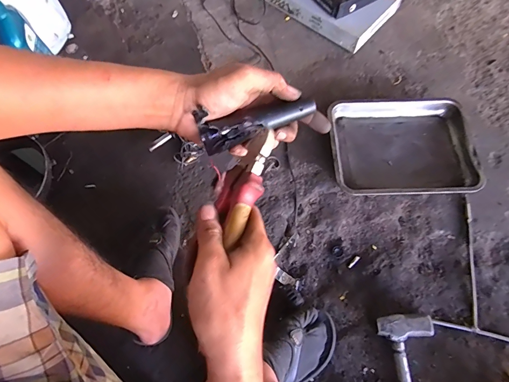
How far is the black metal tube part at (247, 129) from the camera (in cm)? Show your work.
Endpoints: (197, 126), (316, 110)
Actual size ≈ 12.9 cm
Size in pixels = √((316 − 197)² + (126 − 110)²) = 120 px
Focal length ≈ 330 px
Distance = focal length × actual size ÷ size in pixels = 330 × 12.9 ÷ 120 = 35.5 cm
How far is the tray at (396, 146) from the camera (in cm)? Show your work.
Endpoints: (331, 149), (473, 146)
Actual size ≈ 35.8 cm
Size in pixels = √((473 − 331)² + (149 − 146)²) = 142 px
Distance = focal length × actual size ÷ size in pixels = 330 × 35.8 ÷ 142 = 83.2 cm
